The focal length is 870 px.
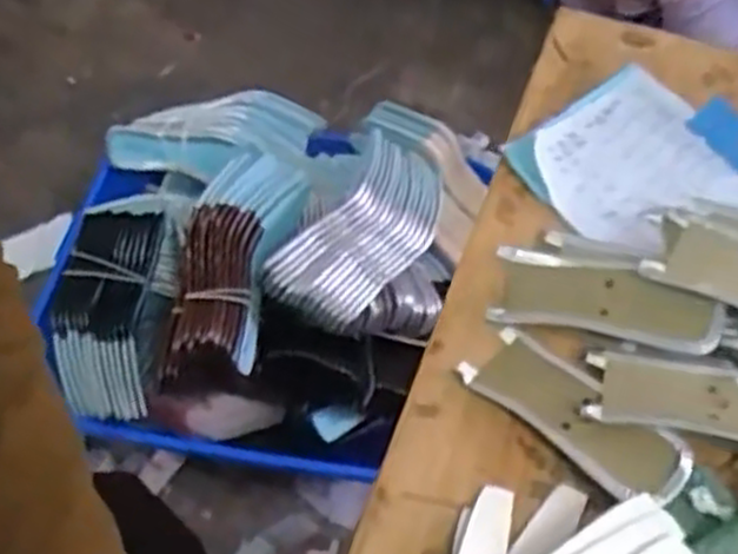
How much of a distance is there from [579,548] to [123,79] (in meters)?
1.454

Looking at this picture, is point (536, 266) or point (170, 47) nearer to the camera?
point (536, 266)

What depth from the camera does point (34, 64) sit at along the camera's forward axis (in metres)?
1.650

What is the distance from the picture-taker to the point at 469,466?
0.436m

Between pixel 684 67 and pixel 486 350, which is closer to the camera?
pixel 486 350

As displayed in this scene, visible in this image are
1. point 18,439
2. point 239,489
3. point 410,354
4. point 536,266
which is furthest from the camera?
point 239,489

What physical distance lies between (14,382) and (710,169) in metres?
0.431

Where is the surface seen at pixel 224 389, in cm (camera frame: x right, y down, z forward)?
(-16.7, 13.0, 100.7)

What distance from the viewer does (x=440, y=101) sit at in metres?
1.595

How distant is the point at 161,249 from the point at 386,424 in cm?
34.6

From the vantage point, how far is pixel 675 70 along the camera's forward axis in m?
0.618

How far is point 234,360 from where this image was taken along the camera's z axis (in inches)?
35.99

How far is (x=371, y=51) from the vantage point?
1.651 metres

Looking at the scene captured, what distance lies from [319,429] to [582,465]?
608mm

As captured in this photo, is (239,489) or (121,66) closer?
(239,489)

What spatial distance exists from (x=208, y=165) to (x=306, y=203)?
18.8 cm

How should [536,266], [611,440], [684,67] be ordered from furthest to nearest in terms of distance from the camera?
[684,67] > [536,266] > [611,440]

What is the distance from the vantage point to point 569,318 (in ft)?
1.549

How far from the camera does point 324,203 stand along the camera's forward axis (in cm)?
103.9

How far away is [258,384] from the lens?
1006 millimetres

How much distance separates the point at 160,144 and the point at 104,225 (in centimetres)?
17.1

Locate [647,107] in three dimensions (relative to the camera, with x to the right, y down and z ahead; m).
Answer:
(0.185, -0.112, 0.583)

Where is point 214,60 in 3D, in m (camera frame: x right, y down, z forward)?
(-0.295, -0.412, 1.663)
